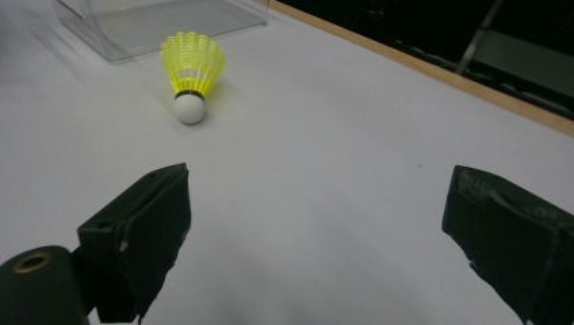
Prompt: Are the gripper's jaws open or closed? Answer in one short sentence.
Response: The gripper's jaws are open.

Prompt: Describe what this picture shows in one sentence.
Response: A yellow shuttlecock with a white tip lies on a white surface near a clear plastic container, with two dark gripper jaws in the foreground.

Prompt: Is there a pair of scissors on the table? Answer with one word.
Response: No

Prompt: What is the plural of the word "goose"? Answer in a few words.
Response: The plural is geese.

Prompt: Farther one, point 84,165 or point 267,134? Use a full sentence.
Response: Of point 84,165 and point 267,134, the camera is farther from point 267,134.

